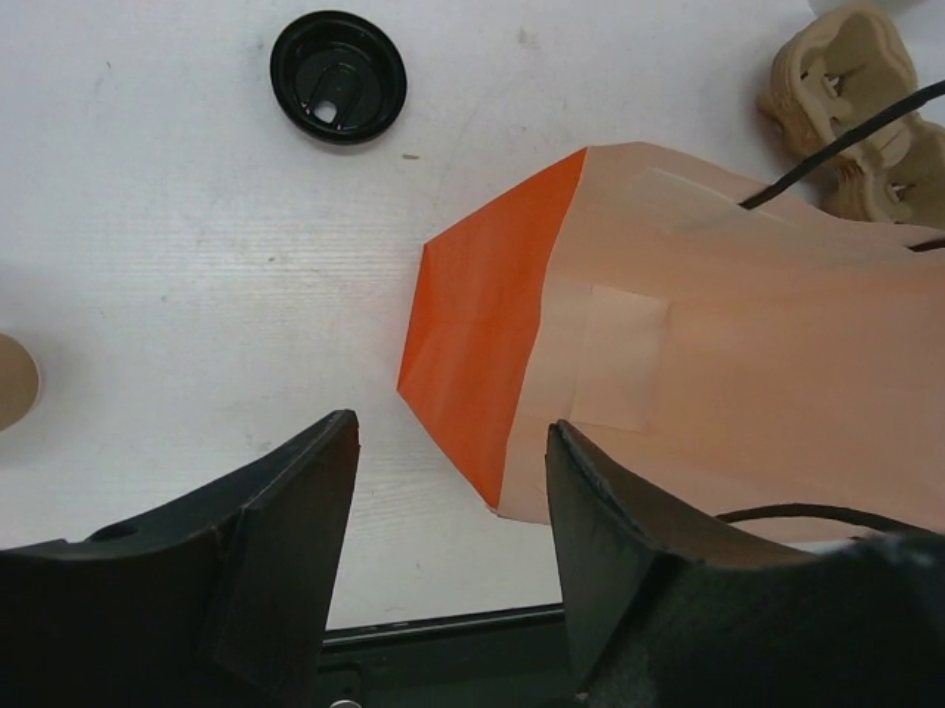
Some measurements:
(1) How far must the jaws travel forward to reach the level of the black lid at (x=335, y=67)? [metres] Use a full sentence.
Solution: Moving straight along its axis, the tool tip reaches the level of the black lid at (x=335, y=67) after 0.33 m.
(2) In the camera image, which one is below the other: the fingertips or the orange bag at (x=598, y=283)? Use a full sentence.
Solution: In the camera image, the fingertips are below the orange bag at (x=598, y=283).
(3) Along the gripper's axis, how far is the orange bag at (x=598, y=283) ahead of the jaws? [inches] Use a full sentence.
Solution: Depth-wise, along the approach, the orange bag at (x=598, y=283) lies in front of the fingers by 10 in.
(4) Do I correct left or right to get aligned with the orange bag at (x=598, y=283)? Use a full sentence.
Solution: The lateral correction needed for the orange bag at (x=598, y=283) is to the right.
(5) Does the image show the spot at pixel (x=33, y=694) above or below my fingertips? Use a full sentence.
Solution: The spot at pixel (x=33, y=694) appears below the fingertips in the image.
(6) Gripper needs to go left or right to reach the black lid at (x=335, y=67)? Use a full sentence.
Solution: With respect to the fingers, the black lid at (x=335, y=67) is located on the left.
